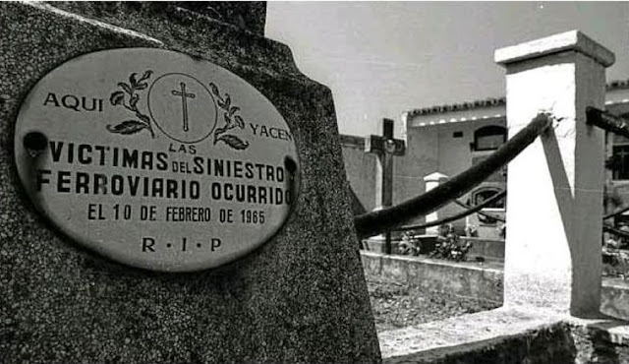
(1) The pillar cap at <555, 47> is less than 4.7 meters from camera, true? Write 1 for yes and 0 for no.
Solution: 1
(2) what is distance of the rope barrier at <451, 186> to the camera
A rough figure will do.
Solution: 2.4 meters.
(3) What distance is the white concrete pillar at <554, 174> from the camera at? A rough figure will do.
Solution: It's about 2.7 meters away.
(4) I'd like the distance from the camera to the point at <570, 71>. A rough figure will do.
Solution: Looks like 2.7 meters.
